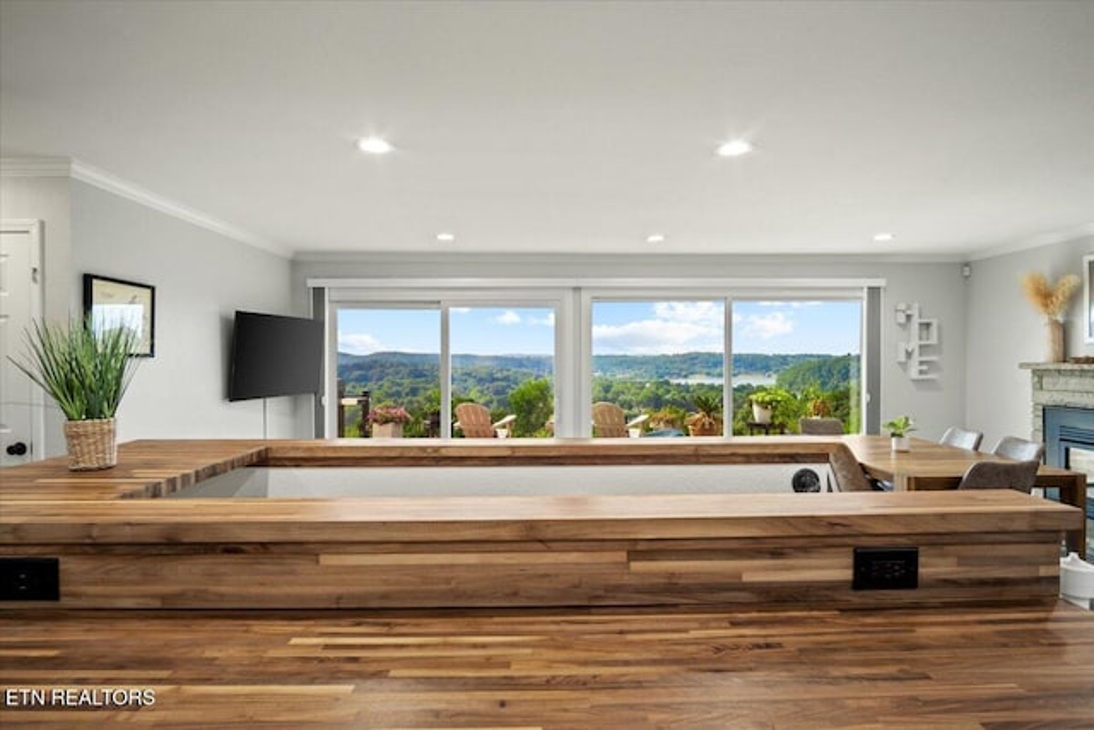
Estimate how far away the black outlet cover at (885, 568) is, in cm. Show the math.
Endpoints: (851, 568), (919, 568)
Physical span ≈ 12.7 cm
Apparent span = 919 - 851 = 68 px
Focal length ≈ 630 px
Distance from the camera = focal length · physical span / apparent span = 630 · 12.7 / 68 = 117.7 cm
